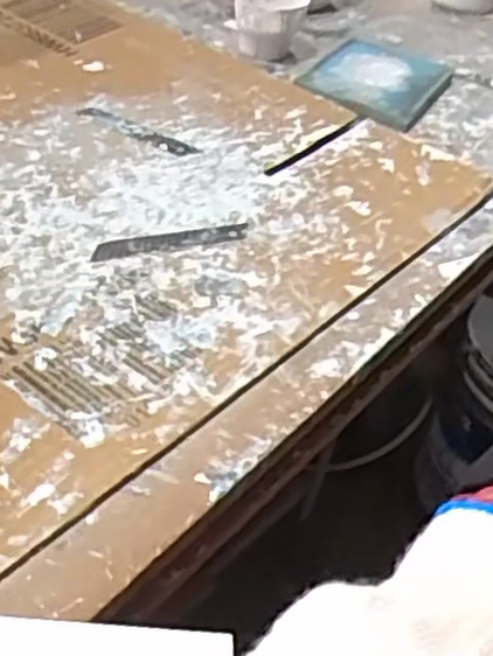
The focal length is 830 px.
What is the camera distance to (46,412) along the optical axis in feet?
1.243

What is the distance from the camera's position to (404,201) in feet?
1.846

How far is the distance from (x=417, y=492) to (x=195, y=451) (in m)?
1.002

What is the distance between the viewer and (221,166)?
1.857 feet

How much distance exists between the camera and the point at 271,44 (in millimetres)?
710

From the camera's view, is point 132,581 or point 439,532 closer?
point 439,532

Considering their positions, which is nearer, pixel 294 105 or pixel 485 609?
pixel 485 609

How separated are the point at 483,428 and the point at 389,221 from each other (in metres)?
0.713

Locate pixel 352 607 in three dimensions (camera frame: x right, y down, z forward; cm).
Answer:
(2.9, 7.7, 23.0)

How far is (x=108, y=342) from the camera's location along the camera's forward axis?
1.378 ft

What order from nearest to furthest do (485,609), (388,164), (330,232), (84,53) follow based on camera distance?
(485,609), (330,232), (388,164), (84,53)

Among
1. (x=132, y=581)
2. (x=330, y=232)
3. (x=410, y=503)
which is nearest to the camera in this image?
(x=132, y=581)

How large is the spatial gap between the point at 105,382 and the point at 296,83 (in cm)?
35.8

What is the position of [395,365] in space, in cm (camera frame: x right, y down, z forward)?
(8.4, 2.2, 48.6)

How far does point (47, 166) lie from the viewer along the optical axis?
0.538 m

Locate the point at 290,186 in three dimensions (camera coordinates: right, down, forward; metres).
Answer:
(0.028, -0.094, 0.558)

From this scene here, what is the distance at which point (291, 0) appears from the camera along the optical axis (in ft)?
2.318

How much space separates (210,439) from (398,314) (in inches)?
5.91

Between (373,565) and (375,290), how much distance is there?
0.902 metres

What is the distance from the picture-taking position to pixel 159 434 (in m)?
0.380

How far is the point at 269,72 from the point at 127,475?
17.59 inches

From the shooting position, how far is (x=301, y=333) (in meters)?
0.449

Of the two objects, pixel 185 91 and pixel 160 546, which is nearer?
pixel 160 546
